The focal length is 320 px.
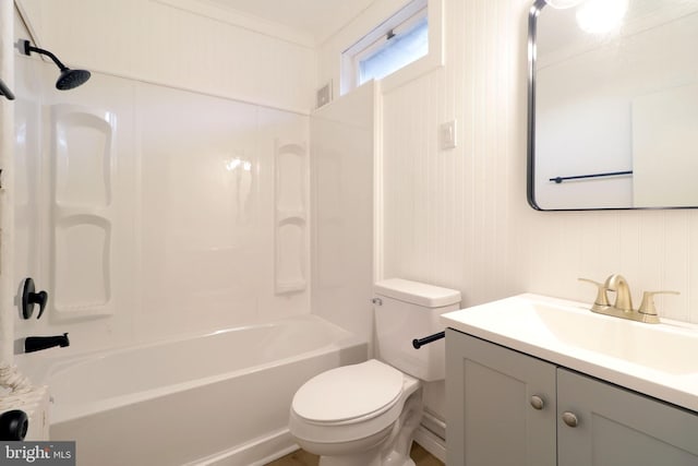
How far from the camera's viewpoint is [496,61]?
1.30 metres

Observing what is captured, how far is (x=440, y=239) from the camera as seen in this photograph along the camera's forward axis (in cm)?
156

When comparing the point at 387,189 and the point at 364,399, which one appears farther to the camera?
the point at 387,189

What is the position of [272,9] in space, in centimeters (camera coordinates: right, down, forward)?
(-52, -150, 216)

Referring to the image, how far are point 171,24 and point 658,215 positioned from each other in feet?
8.45

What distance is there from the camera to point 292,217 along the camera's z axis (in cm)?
245

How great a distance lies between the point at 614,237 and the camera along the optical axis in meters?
1.02

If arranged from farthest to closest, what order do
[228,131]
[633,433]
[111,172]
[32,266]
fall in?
[228,131]
[111,172]
[32,266]
[633,433]

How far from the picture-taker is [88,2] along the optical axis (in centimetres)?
176

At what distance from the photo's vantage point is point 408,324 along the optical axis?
146 cm

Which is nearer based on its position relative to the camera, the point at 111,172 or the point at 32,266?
the point at 32,266

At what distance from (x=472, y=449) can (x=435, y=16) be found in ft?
5.79

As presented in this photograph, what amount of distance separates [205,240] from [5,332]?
1.46m

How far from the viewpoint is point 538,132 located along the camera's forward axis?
3.86ft

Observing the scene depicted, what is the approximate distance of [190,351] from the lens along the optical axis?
199cm

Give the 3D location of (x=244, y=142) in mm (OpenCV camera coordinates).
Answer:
(-719, -625, 2219)

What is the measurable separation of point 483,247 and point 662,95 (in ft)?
2.36

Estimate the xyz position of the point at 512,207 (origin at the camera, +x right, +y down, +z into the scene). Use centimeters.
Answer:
(65, -10, 128)

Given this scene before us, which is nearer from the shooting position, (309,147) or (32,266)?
(32,266)

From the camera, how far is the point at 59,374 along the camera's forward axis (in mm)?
1552

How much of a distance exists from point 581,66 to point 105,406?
7.00ft

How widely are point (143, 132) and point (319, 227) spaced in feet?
4.09

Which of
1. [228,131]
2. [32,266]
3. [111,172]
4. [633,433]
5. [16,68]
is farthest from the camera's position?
[228,131]
